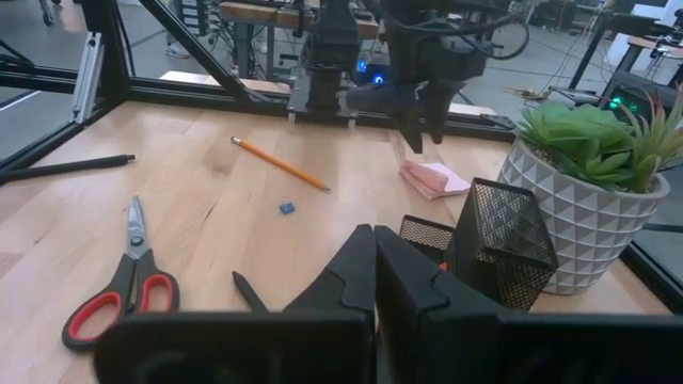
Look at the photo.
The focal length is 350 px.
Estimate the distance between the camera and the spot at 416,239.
The camera is 37.2 cm from the spot at 416,239.

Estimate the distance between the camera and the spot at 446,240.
The camera is 36.1 cm from the spot at 446,240.

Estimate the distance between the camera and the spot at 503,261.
The camera is 24.2 cm from the spot at 503,261.

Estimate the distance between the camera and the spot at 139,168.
The camera is 43.5 cm from the spot at 139,168.

